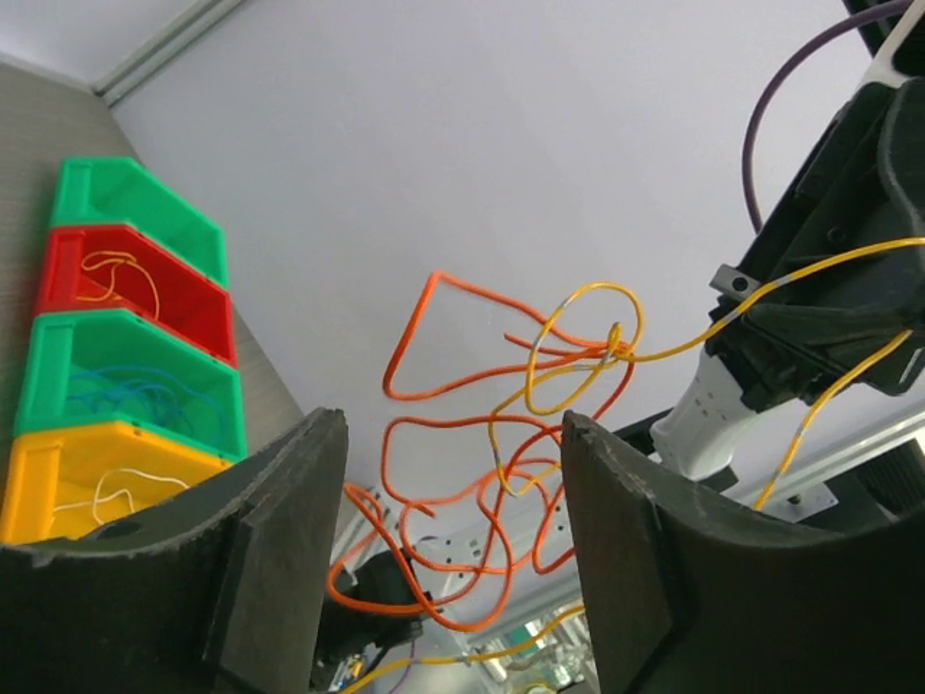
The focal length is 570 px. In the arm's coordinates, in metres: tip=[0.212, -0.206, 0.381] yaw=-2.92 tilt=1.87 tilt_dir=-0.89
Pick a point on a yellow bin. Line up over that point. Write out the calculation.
Yellow bin: at (78, 477)
Spot straight below the gripper: left of the image
Error right in the image ≈ -0.023 m (as if seen from straight overhead; perspective puts the point's pixel right of the landing spot)
Error up in the image ≈ 0.253 m
Image right, in the arm's axes = (cos(yaw), sin(yaw)) = (cos(-2.92), sin(-2.92)) = (-0.976, -0.220)
Image up, in the arm's axes = (-sin(yaw), cos(yaw)) = (0.220, -0.976)
Move = error right × image right + error up × image up = -0.023 × (-0.976, -0.220) + 0.253 × (0.220, -0.976) = (0.078, -0.242) m
Goal = tip + move = (0.212, -0.206) + (0.078, -0.242) = (0.290, -0.448) m
Length of the move = √(0.078² + (-0.242)²) = 0.254 m
Lined up already (within 0.02 m)? 0.254 ≥ 0.02, so no
